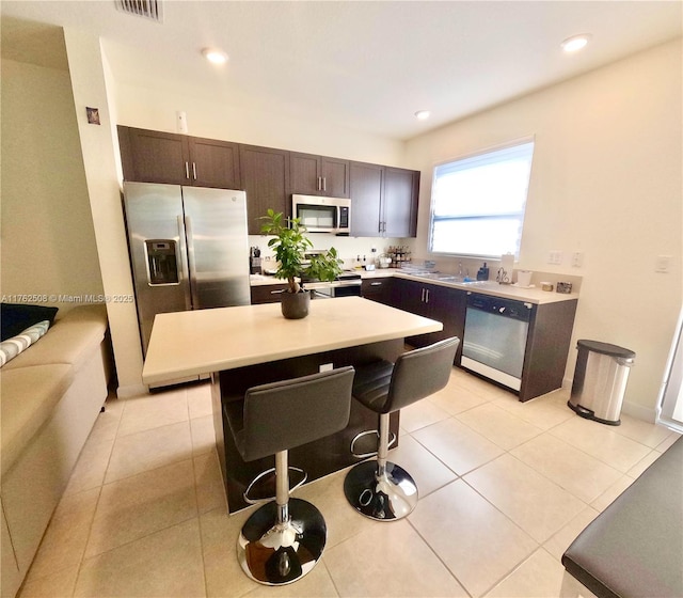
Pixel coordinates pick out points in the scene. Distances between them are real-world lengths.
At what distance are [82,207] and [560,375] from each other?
4612 mm

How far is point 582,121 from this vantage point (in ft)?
8.50

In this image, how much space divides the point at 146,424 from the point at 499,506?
7.88 feet

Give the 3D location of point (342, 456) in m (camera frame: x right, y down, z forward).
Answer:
(0.00, 0.94, 1.83)

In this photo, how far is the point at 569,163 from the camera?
2.70m

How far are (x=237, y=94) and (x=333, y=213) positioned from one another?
1535mm

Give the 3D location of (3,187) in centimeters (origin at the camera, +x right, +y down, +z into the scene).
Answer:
(-277, -91, 250)

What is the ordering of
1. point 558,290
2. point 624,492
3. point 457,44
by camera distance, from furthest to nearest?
point 558,290 > point 457,44 > point 624,492

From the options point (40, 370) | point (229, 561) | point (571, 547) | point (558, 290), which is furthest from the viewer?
point (558, 290)

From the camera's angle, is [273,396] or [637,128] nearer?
[273,396]

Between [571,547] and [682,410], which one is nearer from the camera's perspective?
[571,547]

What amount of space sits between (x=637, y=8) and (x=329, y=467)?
3.27 m

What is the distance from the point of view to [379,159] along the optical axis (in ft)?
14.3

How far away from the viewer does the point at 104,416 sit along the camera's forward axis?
2389mm

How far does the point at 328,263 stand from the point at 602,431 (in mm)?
2399

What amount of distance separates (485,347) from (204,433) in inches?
100

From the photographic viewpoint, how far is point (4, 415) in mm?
1228

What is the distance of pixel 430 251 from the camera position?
4254 millimetres

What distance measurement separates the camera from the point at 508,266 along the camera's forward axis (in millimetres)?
3172

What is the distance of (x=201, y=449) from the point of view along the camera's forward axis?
2.03 meters

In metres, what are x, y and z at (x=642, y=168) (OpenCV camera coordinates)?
(2.26, -0.98, 2.29)

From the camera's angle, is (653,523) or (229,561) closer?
(653,523)

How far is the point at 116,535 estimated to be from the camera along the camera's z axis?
1440 millimetres
